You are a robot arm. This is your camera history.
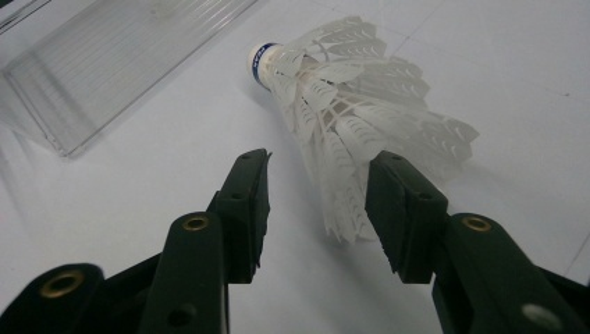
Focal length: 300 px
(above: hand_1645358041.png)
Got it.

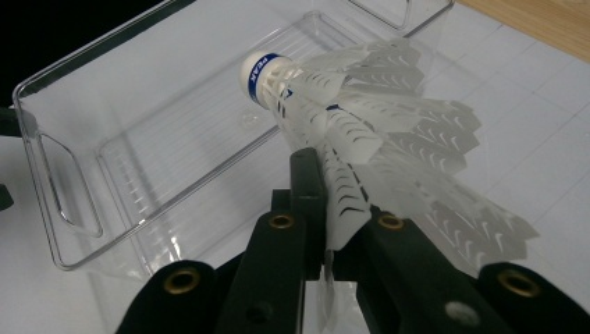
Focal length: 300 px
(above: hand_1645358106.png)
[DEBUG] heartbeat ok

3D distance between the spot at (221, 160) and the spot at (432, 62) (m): 0.20
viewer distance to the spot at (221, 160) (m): 0.24
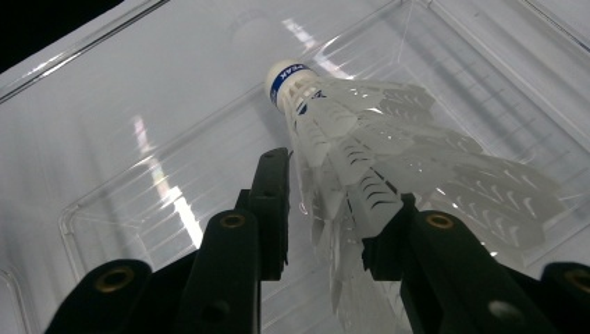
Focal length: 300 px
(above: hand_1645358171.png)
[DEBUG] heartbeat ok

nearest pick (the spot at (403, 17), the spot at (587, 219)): spot at (587, 219)
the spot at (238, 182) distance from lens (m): 0.17
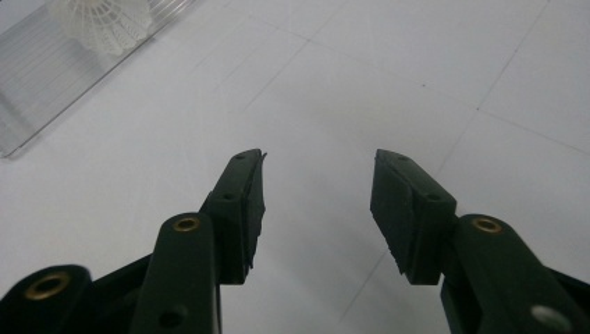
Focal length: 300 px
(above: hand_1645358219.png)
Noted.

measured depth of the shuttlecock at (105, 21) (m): 0.27
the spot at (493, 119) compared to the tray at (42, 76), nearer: spot at (493, 119)
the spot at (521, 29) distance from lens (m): 0.19
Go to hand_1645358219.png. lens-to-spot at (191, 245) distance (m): 0.06
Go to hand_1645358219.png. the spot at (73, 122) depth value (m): 0.22
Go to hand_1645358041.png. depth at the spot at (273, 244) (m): 0.14
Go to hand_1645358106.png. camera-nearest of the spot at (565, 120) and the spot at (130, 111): spot at (565, 120)
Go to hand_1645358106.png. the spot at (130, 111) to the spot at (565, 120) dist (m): 0.36
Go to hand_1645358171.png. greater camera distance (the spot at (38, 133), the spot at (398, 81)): spot at (38, 133)
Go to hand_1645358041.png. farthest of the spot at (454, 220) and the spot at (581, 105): spot at (581, 105)
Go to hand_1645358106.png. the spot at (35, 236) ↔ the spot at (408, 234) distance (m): 0.30
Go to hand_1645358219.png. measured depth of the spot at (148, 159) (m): 0.19
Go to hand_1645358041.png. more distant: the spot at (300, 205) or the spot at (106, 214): spot at (106, 214)
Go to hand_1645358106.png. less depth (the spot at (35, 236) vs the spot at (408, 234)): spot at (408, 234)
